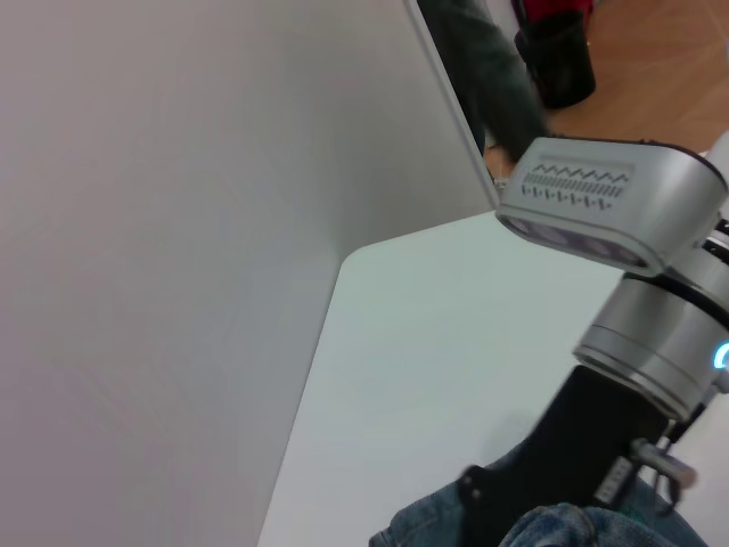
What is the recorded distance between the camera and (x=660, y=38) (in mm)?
2021

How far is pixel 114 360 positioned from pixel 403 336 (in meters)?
0.261

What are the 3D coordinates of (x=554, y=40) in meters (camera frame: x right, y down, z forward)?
(0.537, -0.640, 1.896)

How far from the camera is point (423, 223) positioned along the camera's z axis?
40.19 inches

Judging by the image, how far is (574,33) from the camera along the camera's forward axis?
6.195ft

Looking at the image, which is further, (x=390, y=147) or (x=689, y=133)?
(x=689, y=133)

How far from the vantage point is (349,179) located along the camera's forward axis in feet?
2.650

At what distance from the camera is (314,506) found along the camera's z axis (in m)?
0.511

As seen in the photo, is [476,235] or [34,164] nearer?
[34,164]

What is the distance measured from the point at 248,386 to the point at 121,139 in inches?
8.12

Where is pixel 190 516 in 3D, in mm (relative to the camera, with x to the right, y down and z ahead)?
(-107, 156, 454)

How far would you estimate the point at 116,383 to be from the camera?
0.420 meters

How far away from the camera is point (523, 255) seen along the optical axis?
61.1 cm

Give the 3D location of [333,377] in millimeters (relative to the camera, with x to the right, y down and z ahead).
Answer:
(-20, 89, 606)

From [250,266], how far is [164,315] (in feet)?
0.398

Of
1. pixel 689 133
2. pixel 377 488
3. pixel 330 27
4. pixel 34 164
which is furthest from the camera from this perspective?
pixel 689 133

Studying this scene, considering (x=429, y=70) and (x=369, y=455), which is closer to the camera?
(x=369, y=455)

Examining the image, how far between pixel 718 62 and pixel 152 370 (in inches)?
72.07

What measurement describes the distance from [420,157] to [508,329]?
57.1 cm

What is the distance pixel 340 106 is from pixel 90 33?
0.398m

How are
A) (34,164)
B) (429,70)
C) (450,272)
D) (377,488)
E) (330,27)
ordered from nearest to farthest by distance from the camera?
1. (34,164)
2. (377,488)
3. (450,272)
4. (330,27)
5. (429,70)

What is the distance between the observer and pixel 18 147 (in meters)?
0.394

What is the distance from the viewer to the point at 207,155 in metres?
0.560
